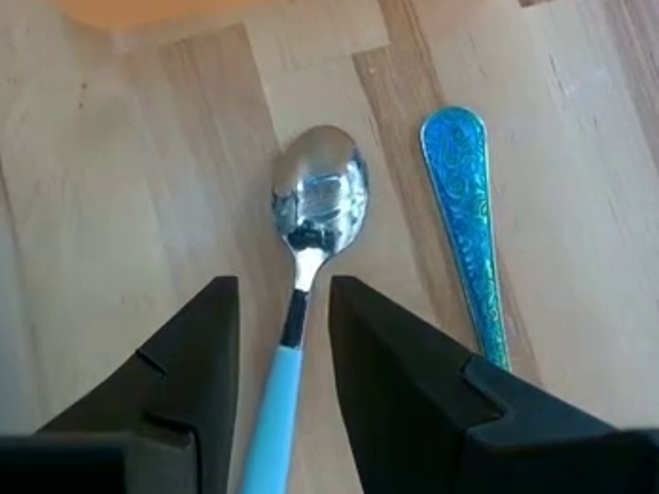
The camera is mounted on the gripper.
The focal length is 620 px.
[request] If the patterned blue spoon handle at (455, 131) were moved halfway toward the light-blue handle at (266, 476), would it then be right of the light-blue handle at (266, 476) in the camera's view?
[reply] yes
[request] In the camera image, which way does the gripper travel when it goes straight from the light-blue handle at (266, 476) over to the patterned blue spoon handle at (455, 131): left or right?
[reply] right
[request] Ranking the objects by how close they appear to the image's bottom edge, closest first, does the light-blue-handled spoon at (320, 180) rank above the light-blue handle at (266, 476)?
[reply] no
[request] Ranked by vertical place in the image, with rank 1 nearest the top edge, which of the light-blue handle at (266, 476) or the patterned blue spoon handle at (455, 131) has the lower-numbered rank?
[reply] the patterned blue spoon handle
